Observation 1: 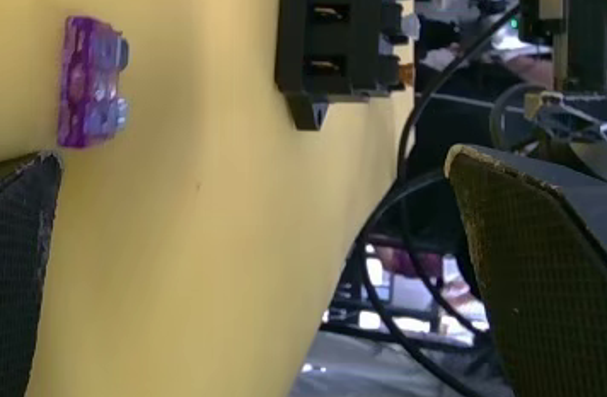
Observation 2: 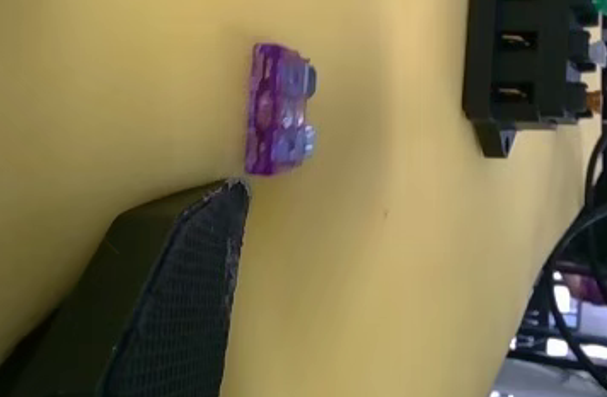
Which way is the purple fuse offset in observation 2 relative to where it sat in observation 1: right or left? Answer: right
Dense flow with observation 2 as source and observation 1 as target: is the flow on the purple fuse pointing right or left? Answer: left
